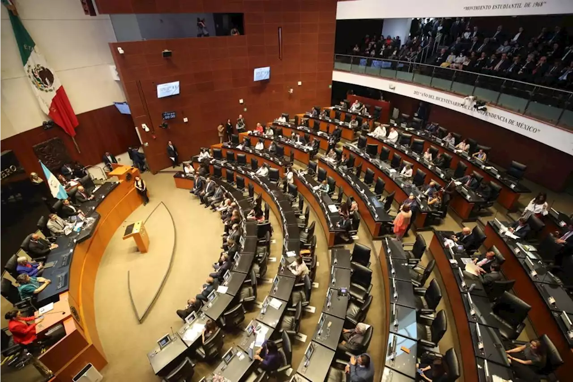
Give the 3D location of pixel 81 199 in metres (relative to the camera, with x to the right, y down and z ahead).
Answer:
(-7.41, 0.32, 10.55)

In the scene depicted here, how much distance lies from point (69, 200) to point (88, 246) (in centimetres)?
233

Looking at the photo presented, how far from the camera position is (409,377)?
15.9ft

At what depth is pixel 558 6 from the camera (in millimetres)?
8922

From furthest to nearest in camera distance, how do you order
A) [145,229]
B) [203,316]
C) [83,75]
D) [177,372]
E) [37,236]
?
[83,75]
[145,229]
[37,236]
[203,316]
[177,372]

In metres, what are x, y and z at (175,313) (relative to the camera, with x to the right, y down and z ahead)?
(-2.96, 3.27, 7.77)

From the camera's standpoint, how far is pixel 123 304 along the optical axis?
8148 millimetres

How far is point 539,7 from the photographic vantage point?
9406mm

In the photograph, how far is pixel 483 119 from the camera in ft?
36.5

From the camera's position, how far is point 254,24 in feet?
51.2

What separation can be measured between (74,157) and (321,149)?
11814 millimetres

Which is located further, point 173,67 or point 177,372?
point 173,67

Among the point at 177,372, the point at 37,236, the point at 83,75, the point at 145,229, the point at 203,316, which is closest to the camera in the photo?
the point at 177,372

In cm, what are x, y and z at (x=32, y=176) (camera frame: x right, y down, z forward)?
(-922, -54, 1056)

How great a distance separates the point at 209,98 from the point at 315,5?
7995 millimetres

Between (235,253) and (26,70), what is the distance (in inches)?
427

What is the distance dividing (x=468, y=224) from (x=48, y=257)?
12524 millimetres

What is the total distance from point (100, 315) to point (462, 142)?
13.8m

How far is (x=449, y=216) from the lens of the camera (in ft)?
32.4

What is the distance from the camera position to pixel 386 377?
4.88 metres

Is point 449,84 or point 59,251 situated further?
point 449,84

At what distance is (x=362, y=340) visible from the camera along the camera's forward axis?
5359 millimetres

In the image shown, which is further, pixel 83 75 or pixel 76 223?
pixel 83 75
